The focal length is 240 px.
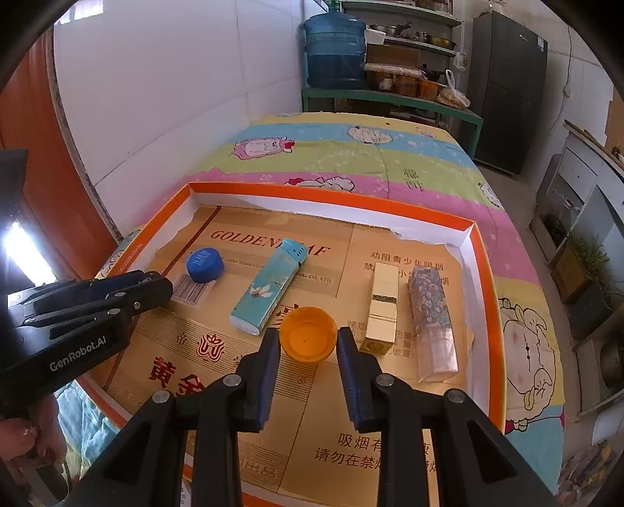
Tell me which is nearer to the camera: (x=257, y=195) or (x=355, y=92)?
(x=257, y=195)

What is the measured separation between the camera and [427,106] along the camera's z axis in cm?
73.9

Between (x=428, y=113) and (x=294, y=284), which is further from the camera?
(x=428, y=113)

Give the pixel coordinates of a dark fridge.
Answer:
(507, 86)

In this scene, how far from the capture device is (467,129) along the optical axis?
1510 millimetres

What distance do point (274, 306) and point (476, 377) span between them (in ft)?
0.49

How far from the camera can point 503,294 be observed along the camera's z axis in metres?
0.17

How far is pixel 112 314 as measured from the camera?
3.26 inches

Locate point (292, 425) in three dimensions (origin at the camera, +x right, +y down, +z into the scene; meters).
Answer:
(-0.010, 0.087, 0.117)

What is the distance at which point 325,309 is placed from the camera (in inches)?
6.35

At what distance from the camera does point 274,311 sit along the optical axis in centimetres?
16.1

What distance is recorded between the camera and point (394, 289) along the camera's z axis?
0.15 m

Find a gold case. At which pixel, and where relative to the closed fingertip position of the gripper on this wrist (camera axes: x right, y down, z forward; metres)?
[382,308], offset (0.044, -0.014, 0.012)

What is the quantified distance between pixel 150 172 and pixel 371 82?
3.305 feet

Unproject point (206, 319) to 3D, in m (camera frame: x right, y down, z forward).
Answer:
(-0.074, 0.034, 0.159)

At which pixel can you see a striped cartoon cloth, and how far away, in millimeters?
[351,156], 326 millimeters

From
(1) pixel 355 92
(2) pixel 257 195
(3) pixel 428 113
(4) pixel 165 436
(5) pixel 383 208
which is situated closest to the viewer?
(4) pixel 165 436

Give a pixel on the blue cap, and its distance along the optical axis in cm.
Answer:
(205,264), 17.5 cm

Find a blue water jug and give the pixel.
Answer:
(334, 51)

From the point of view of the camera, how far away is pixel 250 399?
0.235 ft

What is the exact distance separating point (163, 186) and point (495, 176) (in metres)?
2.19

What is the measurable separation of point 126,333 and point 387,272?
161 millimetres

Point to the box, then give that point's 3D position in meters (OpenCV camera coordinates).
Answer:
(332, 193), at (0.020, -0.070, 0.205)
